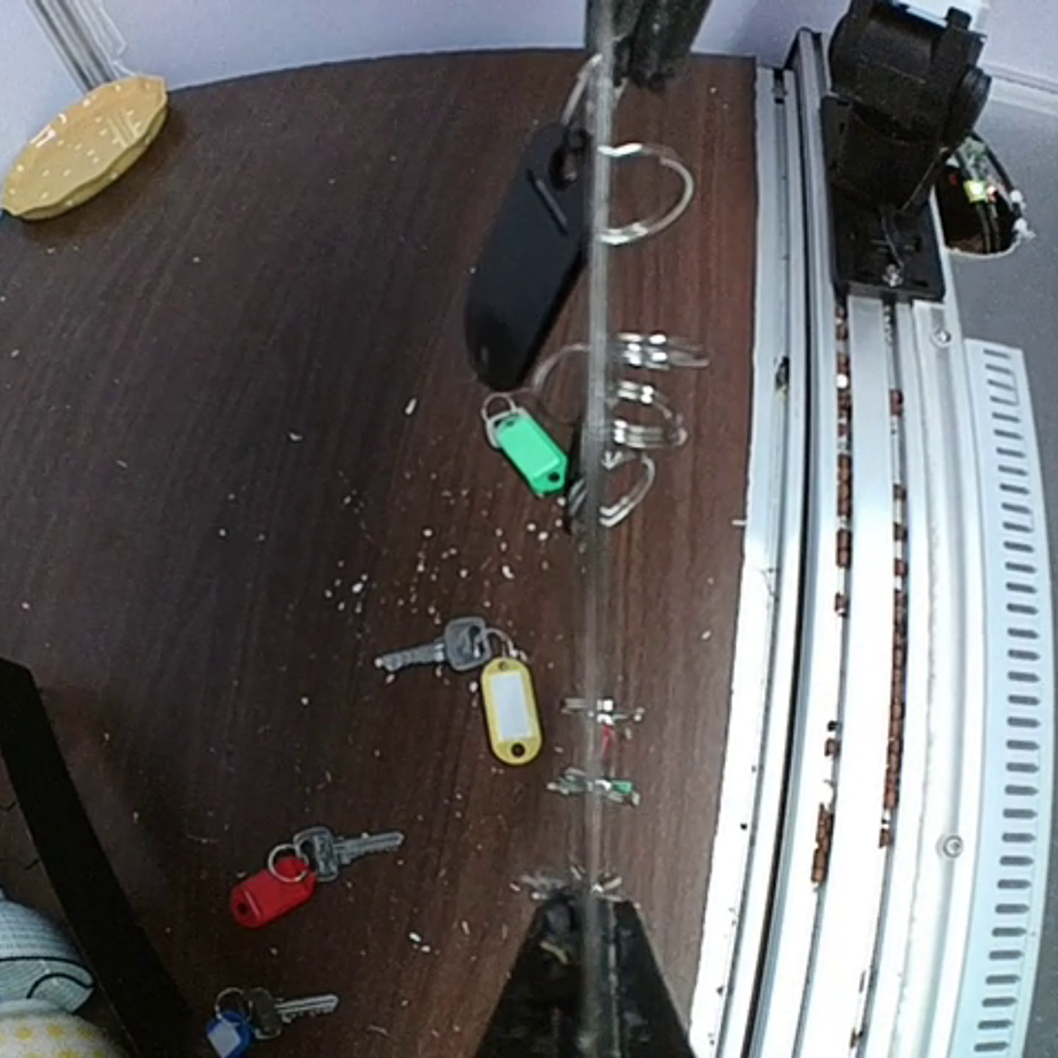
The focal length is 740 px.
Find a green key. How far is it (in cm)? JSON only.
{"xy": [530, 452], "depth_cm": 37.1}
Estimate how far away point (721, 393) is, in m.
0.381
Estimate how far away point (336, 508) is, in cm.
37.2
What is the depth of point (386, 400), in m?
0.394
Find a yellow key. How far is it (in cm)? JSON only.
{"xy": [508, 706], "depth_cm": 32.5}
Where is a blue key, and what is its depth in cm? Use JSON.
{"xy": [232, 1026], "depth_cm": 27.5}
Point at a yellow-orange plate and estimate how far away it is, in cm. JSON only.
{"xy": [87, 142], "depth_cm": 53.1}
